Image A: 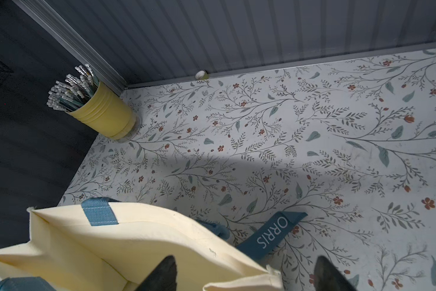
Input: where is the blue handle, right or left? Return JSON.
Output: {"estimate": "left"}
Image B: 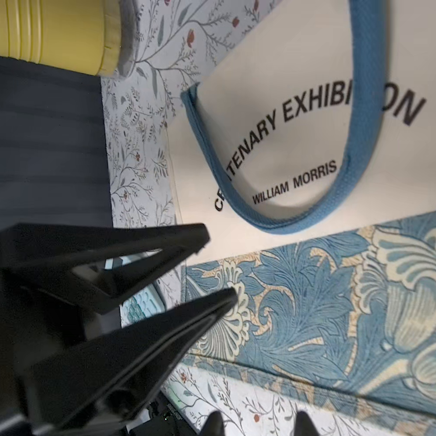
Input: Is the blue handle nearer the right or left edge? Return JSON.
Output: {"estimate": "right"}
